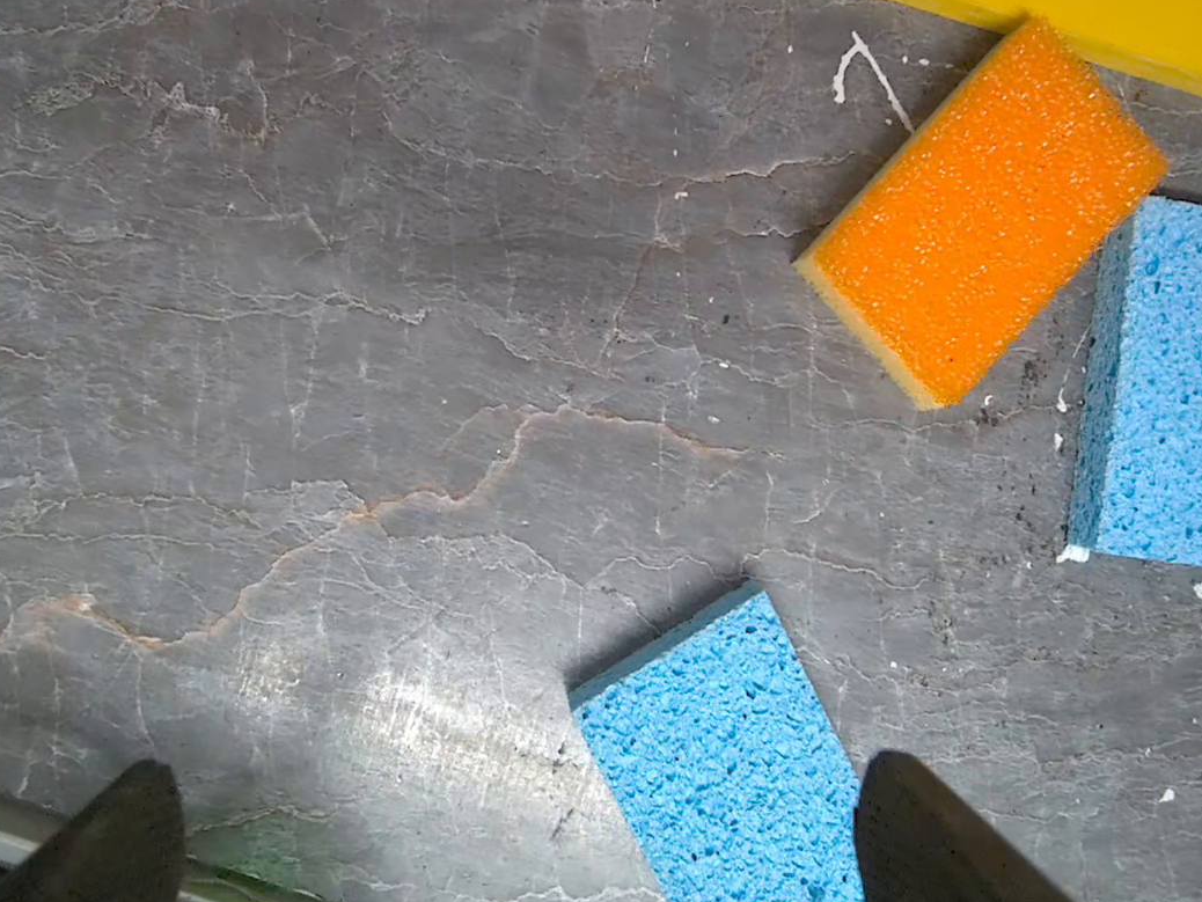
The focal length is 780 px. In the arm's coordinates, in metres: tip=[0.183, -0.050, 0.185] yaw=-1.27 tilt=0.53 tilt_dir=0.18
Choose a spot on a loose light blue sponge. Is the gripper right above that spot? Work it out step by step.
Loose light blue sponge: at (724, 816)
Where the gripper would land: (478, 561)
Gap right in the picture ≈ 0.082 m
Gap up in the picture ≈ -0.078 m
Picture right, in the arm's axes = (cos(yaw), sin(yaw)) = (cos(-1.27), sin(-1.27)) = (0.296, -0.955)
Picture up, in the arm's axes = (-sin(yaw), cos(yaw)) = (0.955, 0.296)
Move = gap right * picture right + gap up * picture up = 0.082 * (0.296, -0.955) + (-0.078) * (0.955, 0.296) = (-0.050, -0.101) m
Goal = tip + move = (0.183, -0.050) + (-0.050, -0.101) = (0.133, -0.151) m
Distance to move = sqrt((-0.050)^2 + (-0.101)^2) = 0.113 m
Lined up (within 0.02 m)? 0.113 >= 0.02, so no
